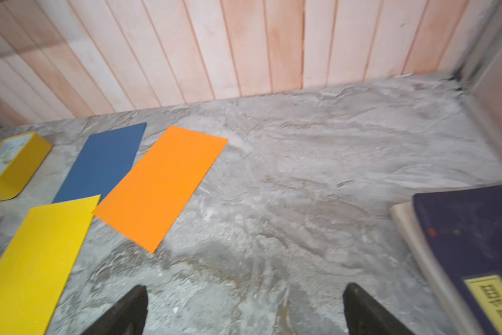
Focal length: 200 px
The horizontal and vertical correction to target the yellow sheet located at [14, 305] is 320 millimetres to the left and 180 millimetres down.
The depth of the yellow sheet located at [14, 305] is 278 millimetres.
